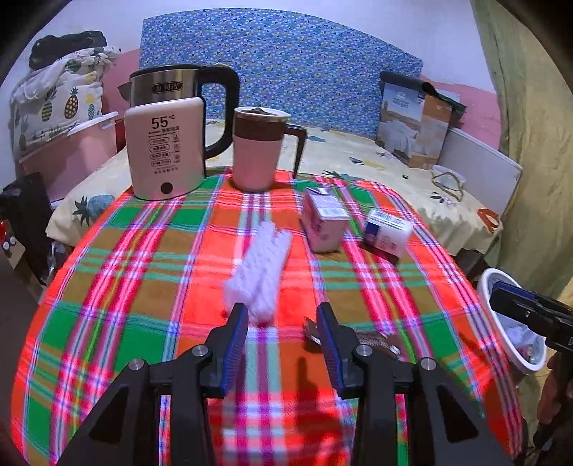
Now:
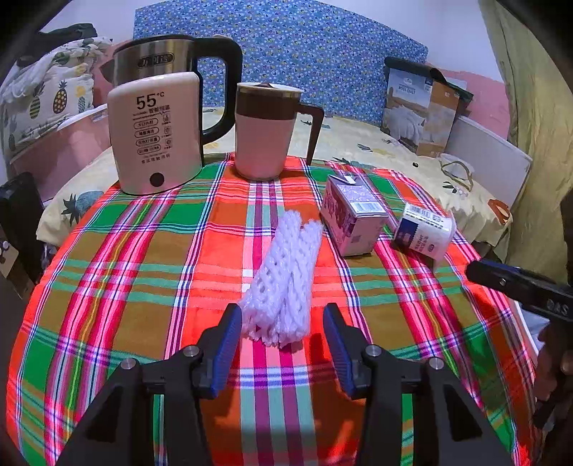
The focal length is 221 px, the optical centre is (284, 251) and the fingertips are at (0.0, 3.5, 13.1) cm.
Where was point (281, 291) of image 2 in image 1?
[256, 280]
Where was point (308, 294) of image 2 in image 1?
[278, 282]
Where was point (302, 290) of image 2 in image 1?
[273, 280]
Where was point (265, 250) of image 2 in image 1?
[251, 246]
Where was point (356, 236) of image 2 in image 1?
[324, 235]
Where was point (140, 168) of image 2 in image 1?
[153, 178]
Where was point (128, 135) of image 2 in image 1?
[143, 149]
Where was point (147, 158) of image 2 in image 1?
[159, 170]
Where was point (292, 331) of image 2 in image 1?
[264, 309]
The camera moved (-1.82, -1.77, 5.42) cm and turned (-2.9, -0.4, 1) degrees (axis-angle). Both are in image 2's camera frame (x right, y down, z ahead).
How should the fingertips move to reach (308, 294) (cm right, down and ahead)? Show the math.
Match in image 1: (278, 282)
Lens distortion: small
With the camera's turn undone = (278, 282) rotated by (2.9, 0.4, -1) degrees = (280, 271)
Parallax in x = 280 − 308 = -28 px
Pixels from centre = 280 − 284 = -4 px
Depth = (focal length × move right − pixels from centre × move ahead) / parallax = (221 × (-1.82) − (-4) × 5.42) / (-28) = (-402.22 − (-21.68)) / (-28) = -380.54 / (-28) = 13.6 cm
Right of the camera = (x − centre x) × depth / focal length = (308 − 284) × 13.6 / 221 = 1.5 cm
Down from the camera = (y − centre y) × depth / focal length = (294 − 251) × 13.6 / 221 = 2.6 cm
Offset = (right, down, depth) − fingertips = (1.5, 2.6, 13.6) − (0.0, 3.5, 13.1) = (1.5, -0.9, 0.5) cm
Would the fingertips close on that exact spot? maybe
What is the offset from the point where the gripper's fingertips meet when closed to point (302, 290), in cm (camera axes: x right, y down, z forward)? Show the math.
Match in image 1: (273, 280)
Lens distortion: small
With the camera's turn undone = (273, 280) rotated by (2.9, 0.4, -1) degrees = (275, 269)
Parallax in x = 275 − 302 = -27 px
Pixels from centre = 275 − 284 = -9 px
Depth = (focal length × move right − pixels from centre × move ahead) / parallax = (221 × (-1.82) − (-9) × 5.42) / (-27) = (-402.22 − (-48.78)) / (-27) = -353.44 / (-27) = 13.1 cm
Right of the camera = (x − centre x) × depth / focal length = (302 − 284) × 13.1 / 221 = 1.1 cm
Down from the camera = (y − centre y) × depth / focal length = (290 − 251) × 13.1 / 221 = 2.3 cm
Offset = (right, down, depth) − fingertips = (1.1, 2.3, 13.1) − (0.0, 3.5, 13.1) = (1.1, -1.2, 0.0) cm
Would the fingertips close on that exact spot? maybe
